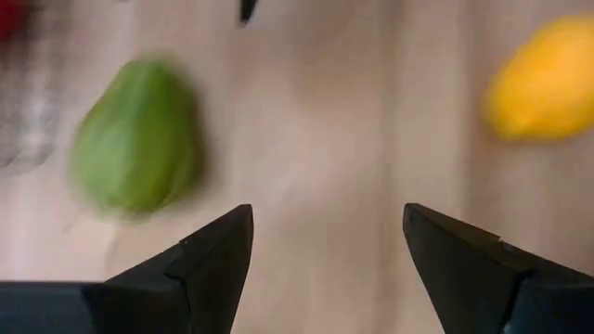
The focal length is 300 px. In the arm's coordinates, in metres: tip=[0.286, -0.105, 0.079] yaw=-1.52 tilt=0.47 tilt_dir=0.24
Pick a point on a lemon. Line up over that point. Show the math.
Lemon: at (541, 91)
Going straight down, the gripper lands at: (329, 214)
Error right in the image ≈ 0.102 m
Error up in the image ≈ 0.060 m
Image right, in the arm's axes = (cos(yaw), sin(yaw)) = (cos(-1.52), sin(-1.52)) = (0.051, -0.999)
Image up, in the arm's axes = (-sin(yaw), cos(yaw)) = (0.999, 0.051)
Move = error right × image right + error up × image up = 0.102 × (0.051, -0.999) + 0.060 × (0.999, 0.051) = (0.065, -0.099) m
New position = tip + move = (0.286, -0.105) + (0.065, -0.099) = (0.351, -0.204) m
Length of the move = √(0.065² + (-0.099)²) = 0.118 m
Lined up already (within 0.02 m)? 0.118 ≥ 0.02, so no
